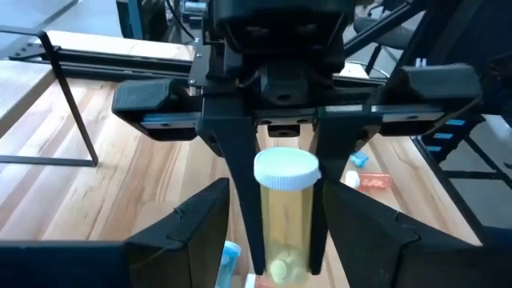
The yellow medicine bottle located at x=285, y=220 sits 13 millimetres from the gripper's fingertips.
